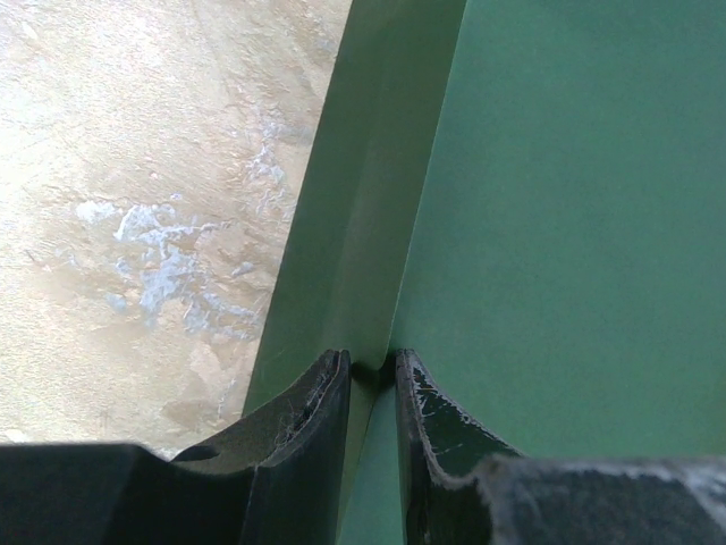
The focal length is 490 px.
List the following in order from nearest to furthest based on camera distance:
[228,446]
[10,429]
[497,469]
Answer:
[497,469] → [228,446] → [10,429]

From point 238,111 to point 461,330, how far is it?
0.389ft

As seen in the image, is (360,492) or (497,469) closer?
(497,469)

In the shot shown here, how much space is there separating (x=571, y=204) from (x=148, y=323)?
16.8 centimetres

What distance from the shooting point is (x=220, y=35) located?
0.186m

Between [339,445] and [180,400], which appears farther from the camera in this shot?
[180,400]

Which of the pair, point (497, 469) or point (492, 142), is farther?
point (492, 142)

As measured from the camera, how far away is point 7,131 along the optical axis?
16.0 centimetres

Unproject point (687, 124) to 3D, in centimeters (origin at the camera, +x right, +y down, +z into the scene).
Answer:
(15.5, -7.1, 22.1)

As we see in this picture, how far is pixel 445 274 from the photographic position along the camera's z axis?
0.165m

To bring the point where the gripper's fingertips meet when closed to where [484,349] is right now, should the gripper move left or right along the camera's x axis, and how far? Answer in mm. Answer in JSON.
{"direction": "right", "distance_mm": 41}

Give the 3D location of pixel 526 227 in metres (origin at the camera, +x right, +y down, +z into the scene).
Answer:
(0.062, -0.017, 0.180)

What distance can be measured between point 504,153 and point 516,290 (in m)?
0.050

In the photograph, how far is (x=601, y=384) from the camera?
7.77 inches

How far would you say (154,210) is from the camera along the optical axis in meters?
0.182

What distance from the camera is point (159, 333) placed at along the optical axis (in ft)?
0.615

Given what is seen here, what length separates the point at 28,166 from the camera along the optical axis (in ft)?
0.535

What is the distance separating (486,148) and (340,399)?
0.107 meters

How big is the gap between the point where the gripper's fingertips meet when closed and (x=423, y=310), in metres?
0.025

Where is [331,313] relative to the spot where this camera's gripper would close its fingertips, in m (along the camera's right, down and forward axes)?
(-0.013, -0.012, 0.015)

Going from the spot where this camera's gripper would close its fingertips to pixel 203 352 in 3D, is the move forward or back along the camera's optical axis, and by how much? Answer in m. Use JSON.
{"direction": "forward", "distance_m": 0.048}

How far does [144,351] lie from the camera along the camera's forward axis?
185 millimetres

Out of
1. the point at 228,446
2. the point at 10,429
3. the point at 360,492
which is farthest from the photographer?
the point at 10,429

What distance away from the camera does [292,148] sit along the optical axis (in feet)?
0.668

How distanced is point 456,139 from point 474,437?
0.113 meters

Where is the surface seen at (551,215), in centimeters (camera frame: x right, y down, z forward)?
(7.3, -2.2, 18.5)

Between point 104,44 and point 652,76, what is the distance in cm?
22.1
